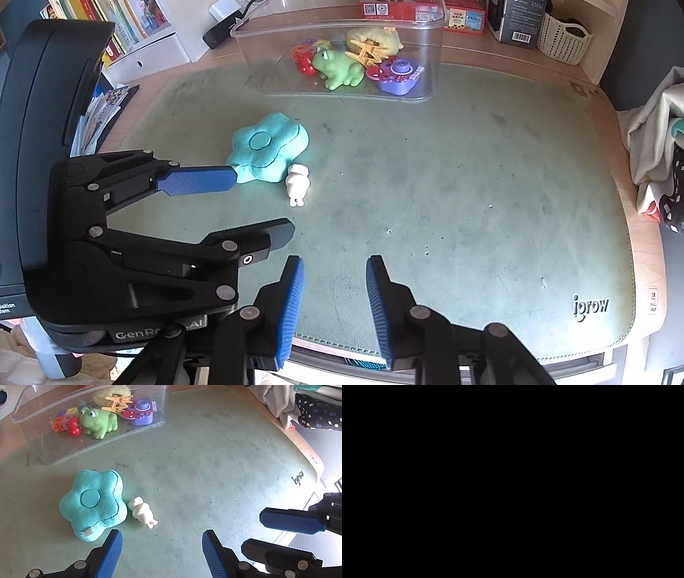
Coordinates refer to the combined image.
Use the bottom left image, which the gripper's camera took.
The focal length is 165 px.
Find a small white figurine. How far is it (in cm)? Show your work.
Position in the image: (141, 512)
Edges: (130, 500), (155, 525)
Apparent span = √((155 - 130)² + (525 - 500)²) = 35 px
Actual span ≈ 3.6 cm
Depth = focal length · actual span / apparent span = 165 · 3.6 / 35 = 17.0 cm
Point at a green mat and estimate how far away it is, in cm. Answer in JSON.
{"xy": [214, 465], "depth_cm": 22.5}
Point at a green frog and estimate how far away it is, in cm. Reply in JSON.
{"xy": [98, 422], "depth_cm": 20.5}
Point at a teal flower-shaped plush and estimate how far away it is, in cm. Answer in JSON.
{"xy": [94, 503], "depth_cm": 15.8}
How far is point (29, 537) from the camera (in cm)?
15.4
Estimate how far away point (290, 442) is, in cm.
27.9
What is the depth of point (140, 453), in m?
0.225
